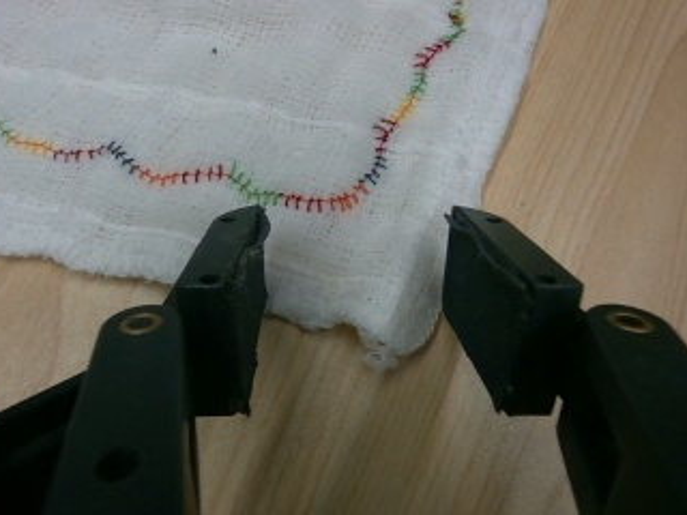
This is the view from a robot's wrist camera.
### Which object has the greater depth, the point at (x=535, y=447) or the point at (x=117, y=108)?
the point at (x=117, y=108)

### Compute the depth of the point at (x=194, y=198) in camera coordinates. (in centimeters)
roughly 11.7 cm

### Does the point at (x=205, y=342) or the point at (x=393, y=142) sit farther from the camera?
the point at (x=393, y=142)

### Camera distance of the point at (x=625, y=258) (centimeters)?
roughly 11.9 cm

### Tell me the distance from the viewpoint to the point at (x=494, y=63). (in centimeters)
roughly 13.7 cm

